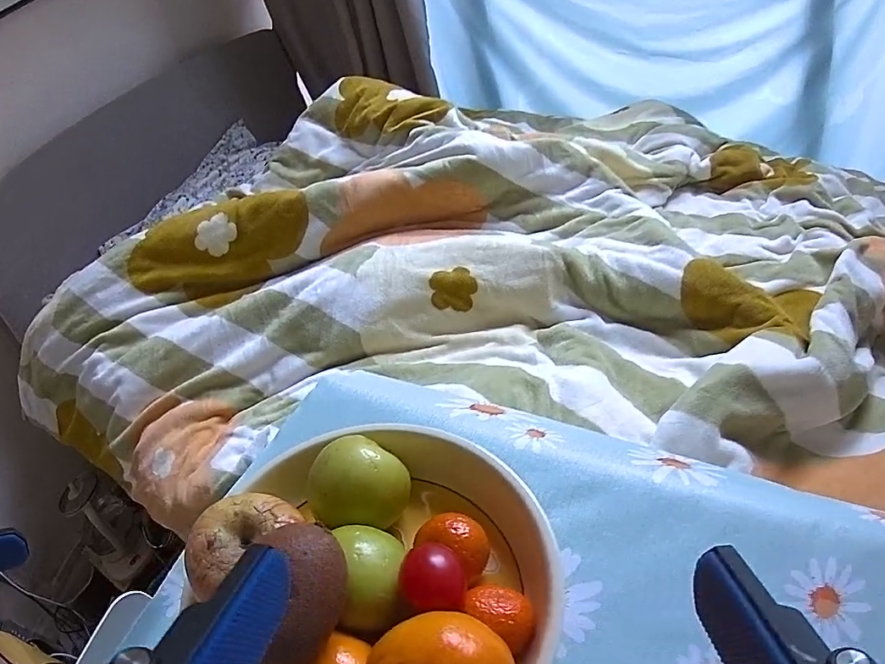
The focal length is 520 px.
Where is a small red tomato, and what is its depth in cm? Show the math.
Location: (431, 571)
Edges: (399, 577), (466, 577)
Apparent size = 466 − 399 = 67 px
Actual size ≈ 2.9 cm
Depth = focal length × actual size / apparent size = 520 × 2.9 / 67 = 22.5 cm
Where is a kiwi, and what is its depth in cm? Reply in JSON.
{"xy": [318, 567], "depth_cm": 18.8}
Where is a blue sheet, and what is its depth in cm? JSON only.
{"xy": [770, 28], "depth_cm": 87.1}
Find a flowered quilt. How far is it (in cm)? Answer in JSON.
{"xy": [643, 276], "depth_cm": 62.9}
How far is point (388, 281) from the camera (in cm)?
69.0
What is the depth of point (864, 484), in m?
0.408
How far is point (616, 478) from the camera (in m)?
0.291
